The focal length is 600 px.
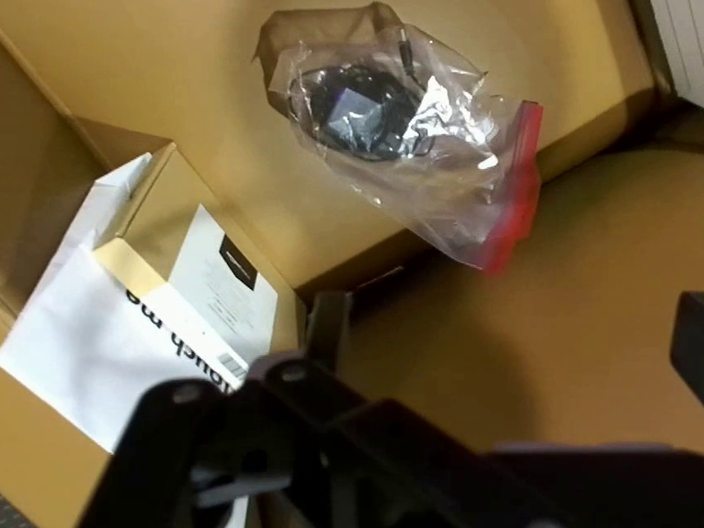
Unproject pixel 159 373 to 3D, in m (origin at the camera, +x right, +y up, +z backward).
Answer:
(-0.141, -0.081, -0.461)

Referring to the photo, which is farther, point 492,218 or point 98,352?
point 492,218

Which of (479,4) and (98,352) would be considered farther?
(479,4)

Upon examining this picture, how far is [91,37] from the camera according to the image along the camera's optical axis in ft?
1.857

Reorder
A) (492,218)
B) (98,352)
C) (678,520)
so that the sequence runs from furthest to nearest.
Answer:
(492,218)
(98,352)
(678,520)

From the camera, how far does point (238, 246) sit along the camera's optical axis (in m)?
0.616

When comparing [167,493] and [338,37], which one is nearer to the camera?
[167,493]

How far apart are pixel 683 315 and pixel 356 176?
39.1cm

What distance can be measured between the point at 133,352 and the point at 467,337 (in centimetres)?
28.9

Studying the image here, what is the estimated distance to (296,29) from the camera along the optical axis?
0.563 meters

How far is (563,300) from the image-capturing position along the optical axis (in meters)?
0.543

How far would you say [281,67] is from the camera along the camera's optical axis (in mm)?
546

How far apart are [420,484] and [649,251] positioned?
20.84 inches

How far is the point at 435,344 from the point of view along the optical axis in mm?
574

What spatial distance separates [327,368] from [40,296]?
0.330 m

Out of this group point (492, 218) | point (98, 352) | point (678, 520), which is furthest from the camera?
point (492, 218)

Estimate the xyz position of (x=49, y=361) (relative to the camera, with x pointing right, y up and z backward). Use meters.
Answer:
(-0.180, -0.058, -0.379)

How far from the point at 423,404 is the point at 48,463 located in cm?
28.4

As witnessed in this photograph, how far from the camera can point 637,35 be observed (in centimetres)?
62.2

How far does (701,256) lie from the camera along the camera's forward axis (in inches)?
19.90

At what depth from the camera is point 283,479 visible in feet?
0.390

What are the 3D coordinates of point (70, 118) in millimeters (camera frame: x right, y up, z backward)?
(-265, 138, -593)

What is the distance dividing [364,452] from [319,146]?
0.462 m
